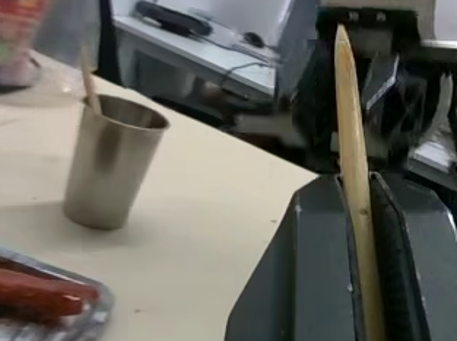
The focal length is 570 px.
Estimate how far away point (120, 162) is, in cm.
41.1
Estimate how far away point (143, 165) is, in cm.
42.2
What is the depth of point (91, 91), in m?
0.428
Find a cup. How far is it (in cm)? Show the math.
Location: (118, 140)
Edge pixels: (74, 156), (147, 171)
Span in pixels = sqrt((147 - 74)^2 + (171 - 156)^2) = 75 px
True span ≈ 5.4 cm
Depth = focal length * true span / span in pixels = 570 * 5.4 / 75 = 41.0 cm
